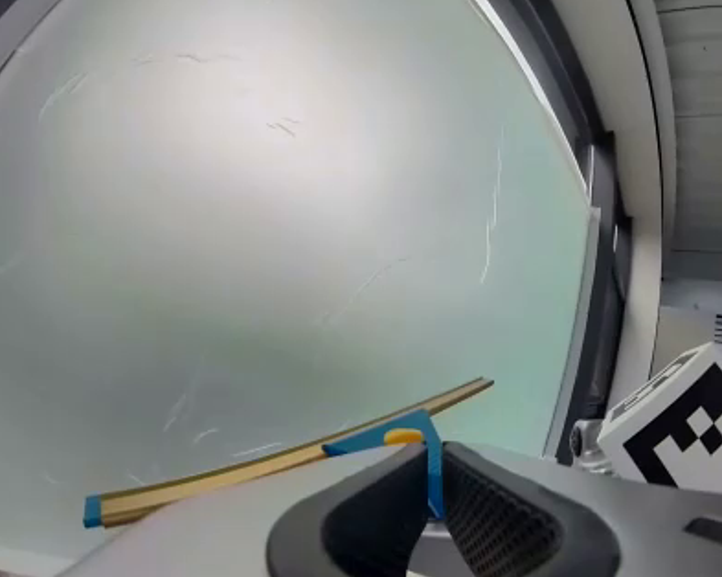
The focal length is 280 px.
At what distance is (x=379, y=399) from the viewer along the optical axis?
410 mm

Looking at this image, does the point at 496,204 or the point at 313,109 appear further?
the point at 496,204

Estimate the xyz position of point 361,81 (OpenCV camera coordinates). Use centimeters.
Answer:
(-1.4, -30.4, 36.6)

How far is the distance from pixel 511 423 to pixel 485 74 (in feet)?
3.093

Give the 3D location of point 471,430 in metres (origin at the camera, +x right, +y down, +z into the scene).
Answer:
(0.242, 0.332, 0.553)

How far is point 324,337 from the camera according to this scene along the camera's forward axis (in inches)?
14.21

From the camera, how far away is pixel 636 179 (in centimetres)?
120.0

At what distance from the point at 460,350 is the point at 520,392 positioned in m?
0.368

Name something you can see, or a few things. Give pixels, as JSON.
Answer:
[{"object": "squeegee", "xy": [291, 463]}]

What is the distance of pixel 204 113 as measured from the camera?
0.271 metres

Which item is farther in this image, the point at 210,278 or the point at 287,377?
the point at 287,377

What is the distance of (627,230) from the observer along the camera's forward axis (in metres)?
1.533

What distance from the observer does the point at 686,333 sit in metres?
1.018

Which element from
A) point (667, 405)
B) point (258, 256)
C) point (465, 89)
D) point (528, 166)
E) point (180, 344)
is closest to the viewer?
point (667, 405)

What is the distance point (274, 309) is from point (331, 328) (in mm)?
78

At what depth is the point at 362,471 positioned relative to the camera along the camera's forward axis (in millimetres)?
78

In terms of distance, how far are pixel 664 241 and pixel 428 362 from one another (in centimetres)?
298.6

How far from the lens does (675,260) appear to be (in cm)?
182.9
